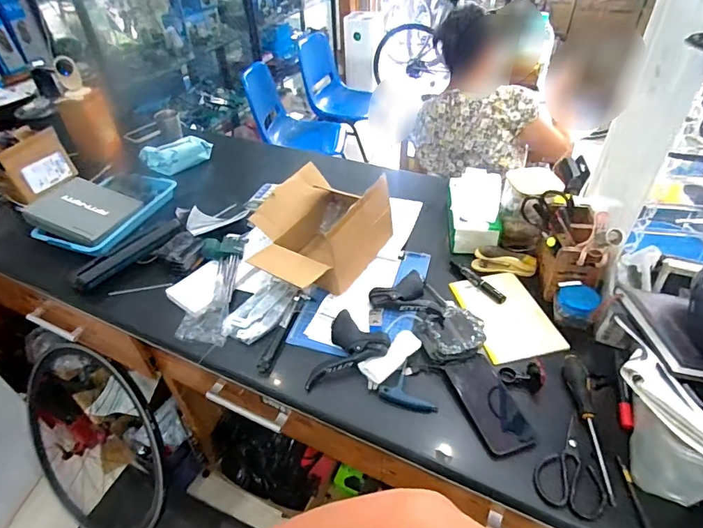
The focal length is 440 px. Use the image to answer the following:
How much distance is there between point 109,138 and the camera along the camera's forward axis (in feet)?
5.01

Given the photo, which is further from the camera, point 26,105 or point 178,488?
point 26,105

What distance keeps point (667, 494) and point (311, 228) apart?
0.78 meters

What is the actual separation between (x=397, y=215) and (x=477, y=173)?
0.744ft

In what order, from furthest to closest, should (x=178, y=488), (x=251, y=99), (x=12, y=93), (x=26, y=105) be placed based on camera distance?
(x=251, y=99) > (x=12, y=93) > (x=26, y=105) > (x=178, y=488)

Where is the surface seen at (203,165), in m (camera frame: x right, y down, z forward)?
(-0.477, -0.318, 1.389)

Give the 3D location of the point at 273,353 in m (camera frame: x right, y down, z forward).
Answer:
(-0.147, 0.167, 0.814)

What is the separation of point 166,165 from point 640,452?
127.5cm

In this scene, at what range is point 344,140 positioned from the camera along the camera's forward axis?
2.82 metres

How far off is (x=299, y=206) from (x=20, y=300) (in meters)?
0.79

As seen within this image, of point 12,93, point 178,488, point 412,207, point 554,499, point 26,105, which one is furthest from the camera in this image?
point 12,93

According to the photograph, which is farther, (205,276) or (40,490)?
(40,490)

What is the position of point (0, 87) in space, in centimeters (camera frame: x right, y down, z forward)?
(-132.8, -66.7, 159.7)

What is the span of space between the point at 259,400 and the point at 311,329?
18.2 cm

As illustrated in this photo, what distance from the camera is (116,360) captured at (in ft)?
3.85

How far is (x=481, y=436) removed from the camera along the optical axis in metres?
0.68

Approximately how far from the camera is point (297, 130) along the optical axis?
2.81 meters

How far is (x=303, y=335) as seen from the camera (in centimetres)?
84.2

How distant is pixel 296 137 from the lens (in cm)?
284.6

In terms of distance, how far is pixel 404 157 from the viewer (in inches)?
95.53

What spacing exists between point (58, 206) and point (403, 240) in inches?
35.84

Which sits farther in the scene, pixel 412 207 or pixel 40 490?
pixel 40 490

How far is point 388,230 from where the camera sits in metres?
1.00
